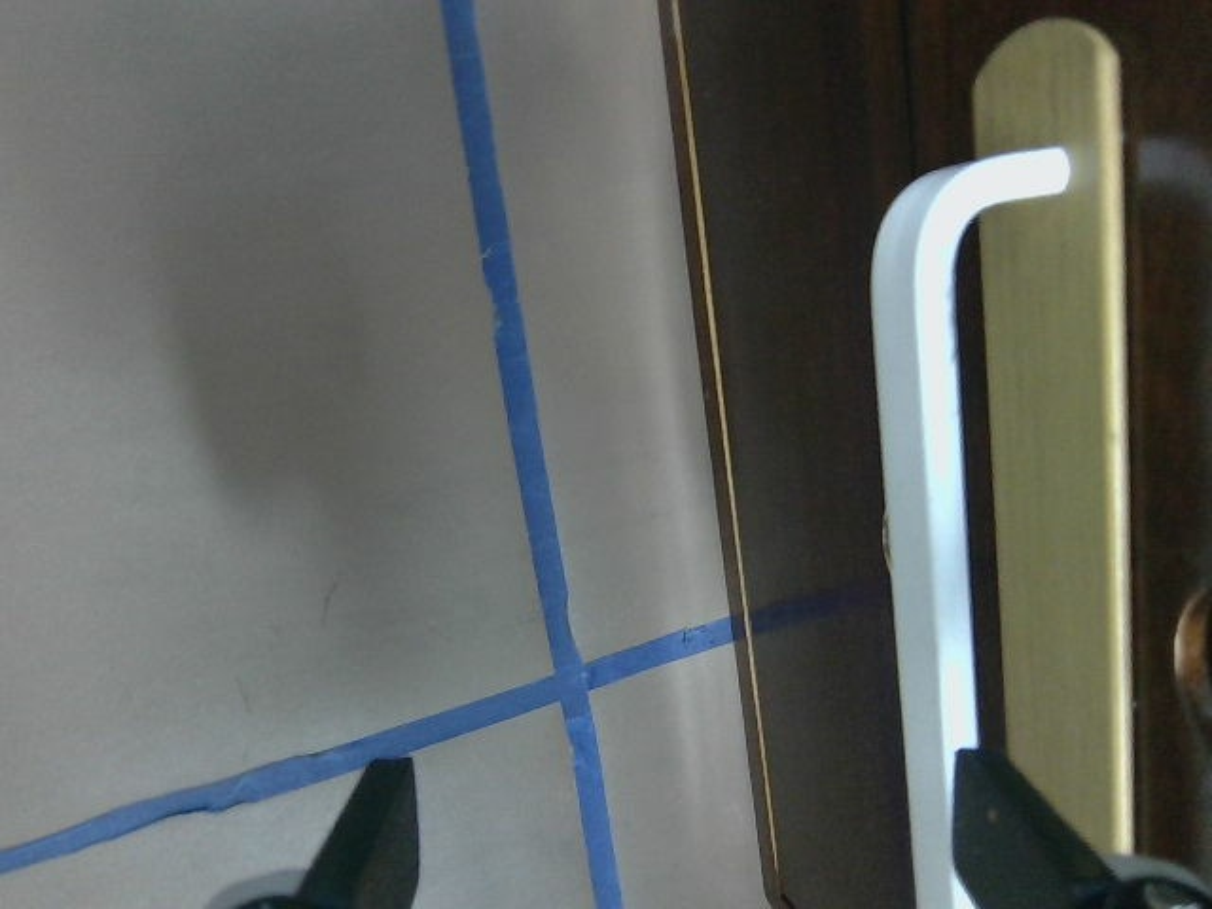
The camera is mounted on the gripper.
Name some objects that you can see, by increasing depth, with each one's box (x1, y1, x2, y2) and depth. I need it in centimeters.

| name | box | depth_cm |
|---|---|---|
| white door handle | [871, 148, 1070, 909] | 14.2 |
| blue tape | [441, 0, 623, 909] | 26.3 |
| blue tape | [0, 585, 890, 875] | 27.3 |

